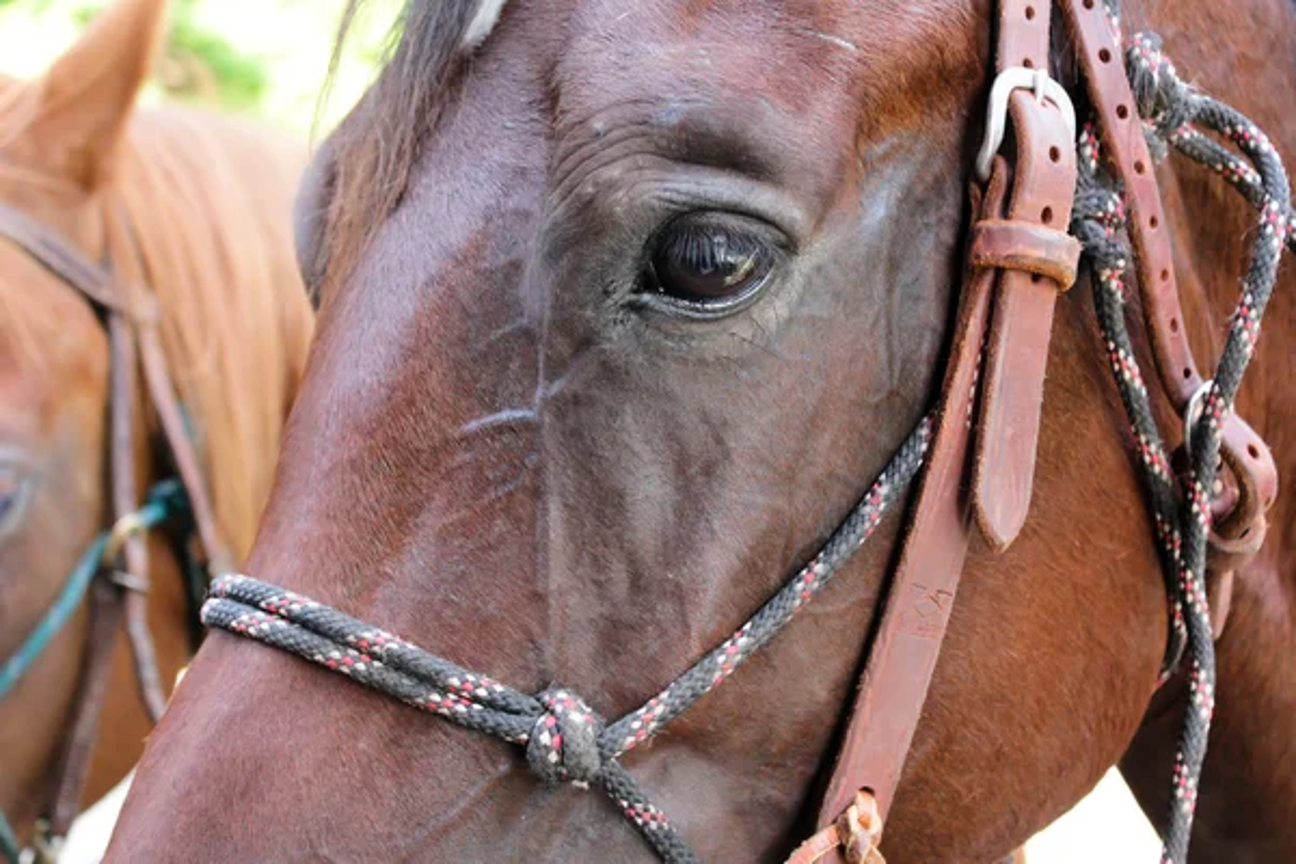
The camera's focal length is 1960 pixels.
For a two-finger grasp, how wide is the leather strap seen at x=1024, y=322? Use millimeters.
18 mm
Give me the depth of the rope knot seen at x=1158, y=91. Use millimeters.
634 mm
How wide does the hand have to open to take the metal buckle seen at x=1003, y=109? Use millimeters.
33 mm
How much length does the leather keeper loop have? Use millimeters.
34 mm
